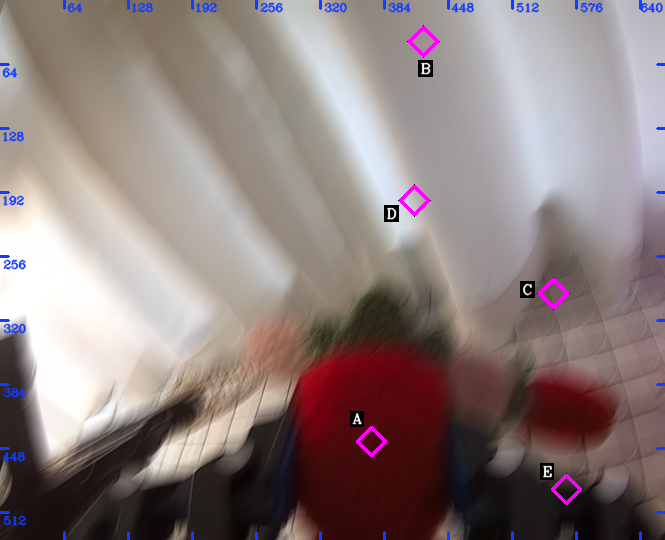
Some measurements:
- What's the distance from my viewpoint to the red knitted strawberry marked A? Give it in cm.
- The depth is 7.9 cm.
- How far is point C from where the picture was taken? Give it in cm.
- 29.3 cm.
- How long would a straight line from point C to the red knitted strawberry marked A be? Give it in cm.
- ~29.2 cm
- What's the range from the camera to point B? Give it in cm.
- About 21.0 cm.
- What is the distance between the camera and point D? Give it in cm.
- It's 26.0 cm away.
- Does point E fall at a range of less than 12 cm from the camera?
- yes
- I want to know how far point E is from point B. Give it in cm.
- About 26.0 cm, straight-line.
